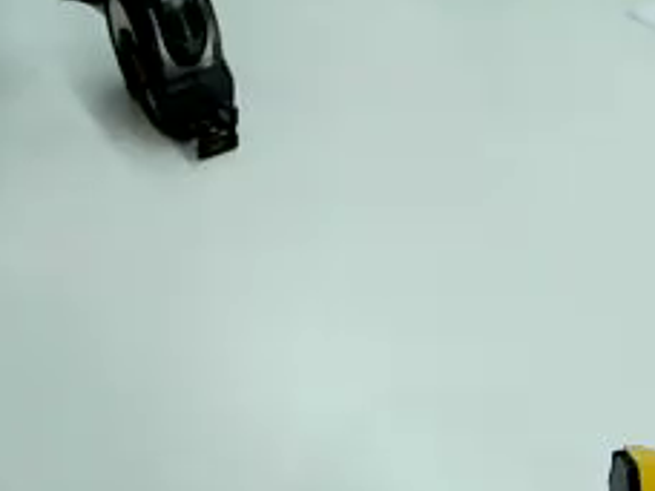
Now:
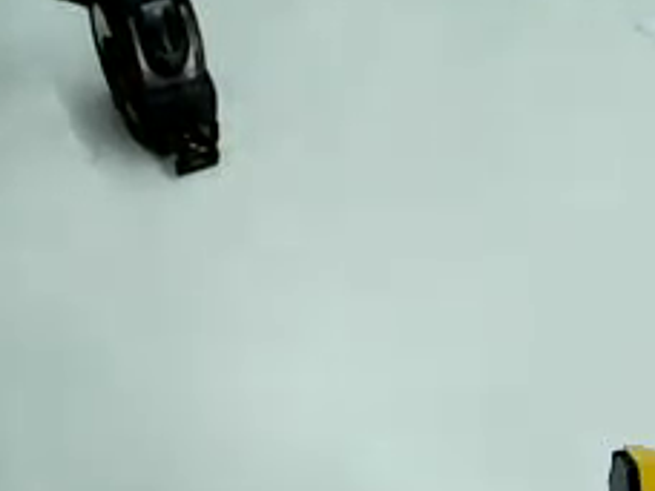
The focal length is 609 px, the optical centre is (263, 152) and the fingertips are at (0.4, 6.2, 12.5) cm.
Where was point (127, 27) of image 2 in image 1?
[148, 18]
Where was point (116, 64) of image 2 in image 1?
[134, 55]
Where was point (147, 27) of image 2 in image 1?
[168, 17]
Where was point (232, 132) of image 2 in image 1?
[249, 118]
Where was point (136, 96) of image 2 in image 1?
[155, 84]
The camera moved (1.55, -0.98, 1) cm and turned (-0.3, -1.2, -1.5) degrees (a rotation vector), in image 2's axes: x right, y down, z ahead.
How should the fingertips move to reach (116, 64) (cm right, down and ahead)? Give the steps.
Match in image 1: (134, 55)
Lens distortion: small
Corrected for the turn = (134, 55) rotated by (0.3, 1.2, 1.5) degrees = (150, 49)
Parallax in x = 150 − 116 = 34 px
Pixels from centre = 150 − 263 = -113 px
Depth = (focal length × move right − pixels from centre × move ahead) ÷ parallax = (609 × 1.55 − (-113) × 1) ÷ 34 = (943.95 − (-113)) ÷ 34 = 1056.95 ÷ 34 = 31.1 cm
Right of the camera ≈ -7.7 cm
Down from the camera ≈ -4.6 cm
From the fingertips = (right, down, depth) − fingertips = (-7.7, -4.6, 31.1) − (0.4, 6.2, 12.5) = (-8.1, -10.8, 18.6) cm
Between the fingers? no
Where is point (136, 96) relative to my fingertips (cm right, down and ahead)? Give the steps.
Match in image 1: (155, 84)
Lens distortion: small
Corrected for the turn = (155, 84) rotated by (0.3, 1.2, 1.5) degrees = (170, 78)
Parallax in x = 170 − 136 = 34 px
Pixels from centre = 170 − 263 = -93 px
Depth = (focal length × move right − pixels from centre × move ahead) ÷ parallax = (609 × 1.55 − (-93) × 1) ÷ 34 = (943.95 − (-93)) ÷ 34 = 1036.95 ÷ 34 = 30.5 cm
Right of the camera = (x − centre x) × depth ÷ focal length = (136 − 263) × 30.5 ÷ 609 = -6.4 cm
Down from the camera = (y − centre y) × depth ÷ focal length = (96 − 152) × 30.5 ÷ 609 = -2.8 cm
From the fingertips = (right, down, depth) − fingertips = (-6.4, -2.8, 30.5) − (0.4, 6.2, 12.5) = (-6.8, -9.0, 18.0) cm
Between the fingers? no
